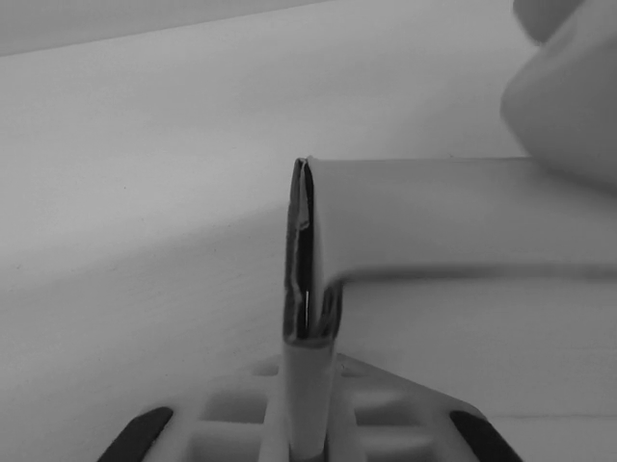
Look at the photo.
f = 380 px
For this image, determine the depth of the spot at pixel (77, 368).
14 centimetres

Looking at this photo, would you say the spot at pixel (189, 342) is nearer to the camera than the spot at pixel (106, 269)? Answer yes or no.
yes

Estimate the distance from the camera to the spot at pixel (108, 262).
18 centimetres

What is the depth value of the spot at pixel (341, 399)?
7 centimetres

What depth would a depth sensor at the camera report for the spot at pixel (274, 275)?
17 centimetres

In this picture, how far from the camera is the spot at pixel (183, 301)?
16 centimetres

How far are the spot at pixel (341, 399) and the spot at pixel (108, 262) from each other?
15 centimetres

